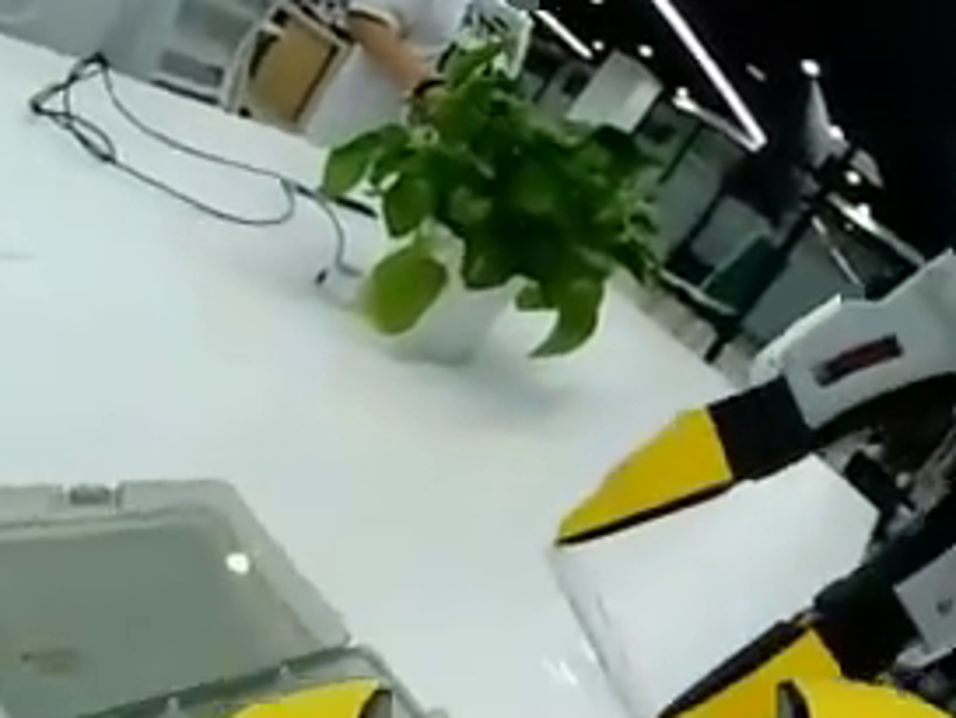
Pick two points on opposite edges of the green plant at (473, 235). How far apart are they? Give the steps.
Real size ≈ 30.2 cm
Edge pixels: (368, 317), (609, 130)
Size in the image = √((609 - 368)² + (317 - 130)²) = 305 px
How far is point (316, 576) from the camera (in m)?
0.378
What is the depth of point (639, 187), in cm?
72.8
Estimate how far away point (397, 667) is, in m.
0.357
